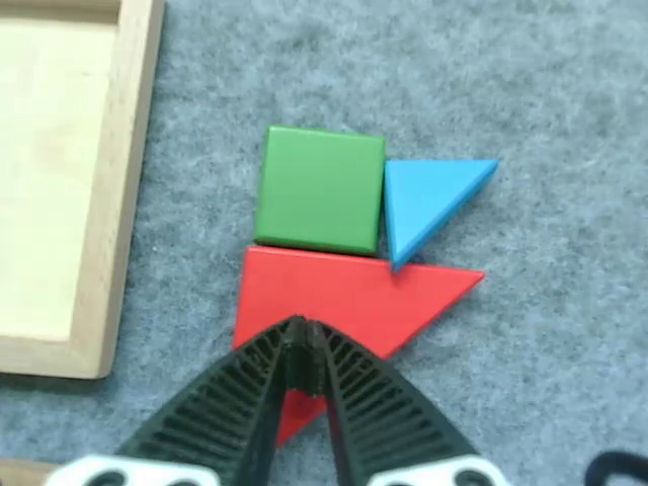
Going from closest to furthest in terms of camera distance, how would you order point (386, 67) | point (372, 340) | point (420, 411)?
1. point (420, 411)
2. point (372, 340)
3. point (386, 67)

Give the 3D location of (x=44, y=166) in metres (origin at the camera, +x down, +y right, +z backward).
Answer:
(-0.023, -0.087, -0.136)

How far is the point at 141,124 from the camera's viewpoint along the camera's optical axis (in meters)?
0.135

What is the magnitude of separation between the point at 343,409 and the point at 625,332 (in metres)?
0.096

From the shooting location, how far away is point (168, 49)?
0.145 metres

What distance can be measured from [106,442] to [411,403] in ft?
0.298

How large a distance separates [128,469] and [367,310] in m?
0.070

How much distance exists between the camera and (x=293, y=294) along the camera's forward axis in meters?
0.126

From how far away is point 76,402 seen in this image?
129mm

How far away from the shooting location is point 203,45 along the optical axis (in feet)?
0.475

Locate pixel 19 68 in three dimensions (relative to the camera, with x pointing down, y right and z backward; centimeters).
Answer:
(-5.4, -9.7, -14.0)

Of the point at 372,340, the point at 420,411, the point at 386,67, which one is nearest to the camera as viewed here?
the point at 420,411

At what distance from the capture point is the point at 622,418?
0.432ft

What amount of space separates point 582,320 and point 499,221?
0.124 feet

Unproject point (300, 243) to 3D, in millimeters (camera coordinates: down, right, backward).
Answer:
(0, -10, -129)

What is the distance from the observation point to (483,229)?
13.9 centimetres

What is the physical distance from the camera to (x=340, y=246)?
0.422 ft

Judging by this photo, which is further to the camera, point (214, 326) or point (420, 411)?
point (214, 326)

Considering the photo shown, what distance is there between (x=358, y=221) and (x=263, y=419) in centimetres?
6.0

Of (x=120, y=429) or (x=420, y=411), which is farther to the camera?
(x=120, y=429)

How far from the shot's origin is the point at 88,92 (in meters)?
0.140

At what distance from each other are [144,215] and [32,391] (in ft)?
0.192
